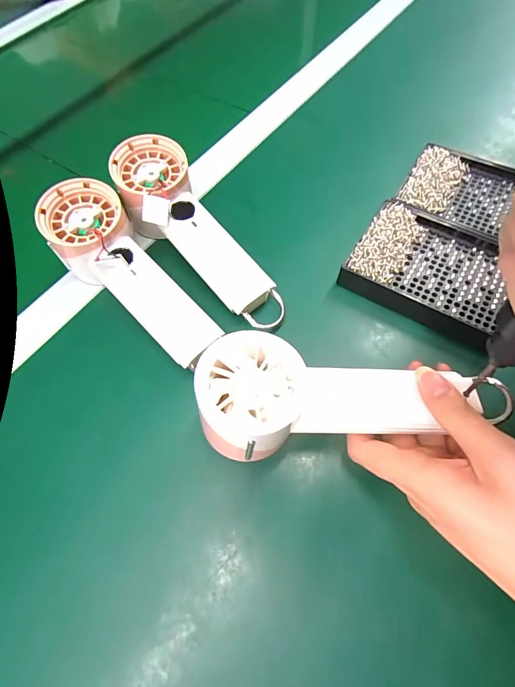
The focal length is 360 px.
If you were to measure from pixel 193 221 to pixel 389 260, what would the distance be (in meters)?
0.163

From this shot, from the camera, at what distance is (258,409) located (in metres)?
0.204

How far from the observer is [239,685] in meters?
0.391

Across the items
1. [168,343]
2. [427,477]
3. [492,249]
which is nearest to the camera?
[427,477]

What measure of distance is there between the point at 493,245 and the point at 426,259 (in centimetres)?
5.6

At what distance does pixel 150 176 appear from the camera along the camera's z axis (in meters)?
0.303

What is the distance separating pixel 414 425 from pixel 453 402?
2.7cm

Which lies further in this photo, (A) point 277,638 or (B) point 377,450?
(A) point 277,638

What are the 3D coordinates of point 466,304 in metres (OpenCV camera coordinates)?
(0.161, -0.030, 0.277)

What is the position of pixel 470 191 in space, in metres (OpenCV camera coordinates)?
(0.194, -0.139, 0.328)

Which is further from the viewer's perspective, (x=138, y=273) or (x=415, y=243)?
(x=415, y=243)

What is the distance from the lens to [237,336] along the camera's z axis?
0.698 ft

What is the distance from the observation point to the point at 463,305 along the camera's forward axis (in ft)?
0.908

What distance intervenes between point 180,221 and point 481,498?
27.1cm

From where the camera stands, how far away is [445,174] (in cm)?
33.2

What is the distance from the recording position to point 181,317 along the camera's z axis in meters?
0.276

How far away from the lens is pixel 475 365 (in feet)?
0.886

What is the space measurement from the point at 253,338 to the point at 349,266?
0.120m

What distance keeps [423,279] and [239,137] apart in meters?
0.272

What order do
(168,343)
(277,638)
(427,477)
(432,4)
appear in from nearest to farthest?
(427,477) → (168,343) → (277,638) → (432,4)

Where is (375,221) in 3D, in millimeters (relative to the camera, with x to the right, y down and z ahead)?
(99, -102, 302)

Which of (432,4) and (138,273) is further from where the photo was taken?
(432,4)

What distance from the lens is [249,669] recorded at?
16.02 inches
